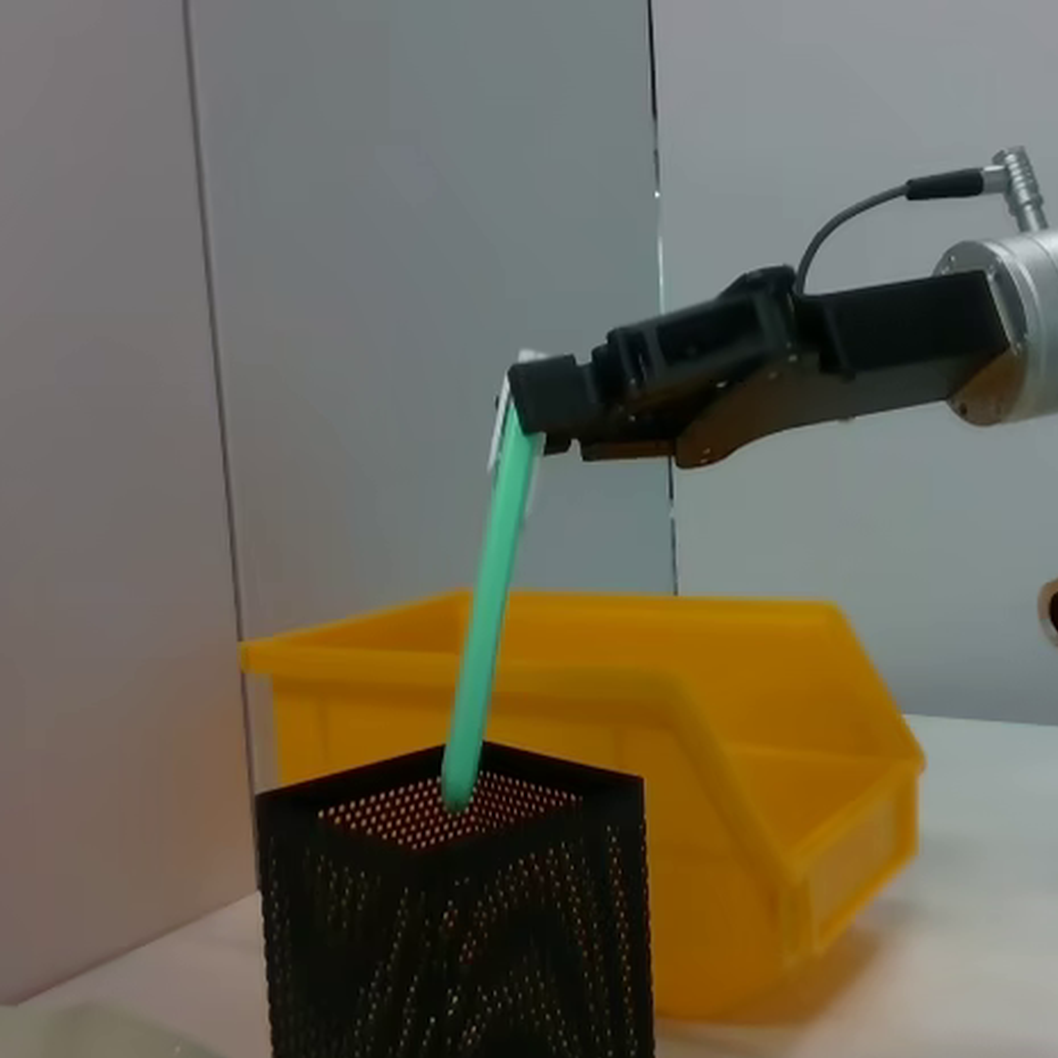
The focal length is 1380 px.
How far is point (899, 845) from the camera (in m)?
0.518
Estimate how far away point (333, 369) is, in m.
0.644
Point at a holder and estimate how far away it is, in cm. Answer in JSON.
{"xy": [458, 933], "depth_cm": 31.1}
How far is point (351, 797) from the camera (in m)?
0.372
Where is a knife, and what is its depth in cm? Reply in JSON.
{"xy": [490, 617], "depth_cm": 36.7}
